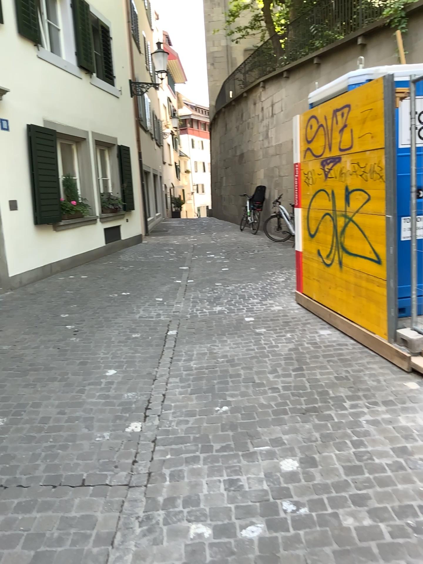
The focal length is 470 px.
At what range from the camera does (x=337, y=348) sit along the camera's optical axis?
4.08m

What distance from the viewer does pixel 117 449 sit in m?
2.74

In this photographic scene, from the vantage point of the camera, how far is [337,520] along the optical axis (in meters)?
2.07

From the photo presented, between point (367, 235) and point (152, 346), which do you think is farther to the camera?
point (152, 346)

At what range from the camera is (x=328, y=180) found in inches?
178

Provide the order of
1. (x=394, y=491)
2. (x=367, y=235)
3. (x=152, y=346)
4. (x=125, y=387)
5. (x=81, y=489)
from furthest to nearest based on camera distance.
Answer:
(x=152, y=346) → (x=367, y=235) → (x=125, y=387) → (x=81, y=489) → (x=394, y=491)

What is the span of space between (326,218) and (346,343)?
1273 mm

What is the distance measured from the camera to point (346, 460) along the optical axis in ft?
8.14

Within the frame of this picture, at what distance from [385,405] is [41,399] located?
2.37 meters

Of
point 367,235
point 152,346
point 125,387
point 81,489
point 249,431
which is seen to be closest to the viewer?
point 81,489

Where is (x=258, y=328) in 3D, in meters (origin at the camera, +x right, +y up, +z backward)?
(0.47, -0.49, -4.84)

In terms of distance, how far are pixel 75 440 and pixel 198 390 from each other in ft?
3.23

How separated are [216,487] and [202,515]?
0.21m

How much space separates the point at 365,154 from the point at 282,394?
196 centimetres

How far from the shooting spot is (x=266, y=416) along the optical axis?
3.01 meters

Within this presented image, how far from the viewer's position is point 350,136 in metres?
3.90

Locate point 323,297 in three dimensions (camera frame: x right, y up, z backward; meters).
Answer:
(1.15, -0.18, -4.84)

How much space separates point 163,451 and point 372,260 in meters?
2.28

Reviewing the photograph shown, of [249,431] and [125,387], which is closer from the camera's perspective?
[249,431]

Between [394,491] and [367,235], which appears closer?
[394,491]

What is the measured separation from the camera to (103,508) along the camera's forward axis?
225 cm

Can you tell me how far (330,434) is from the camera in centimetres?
274

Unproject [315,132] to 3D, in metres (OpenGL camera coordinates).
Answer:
(1.00, 1.44, -4.57)
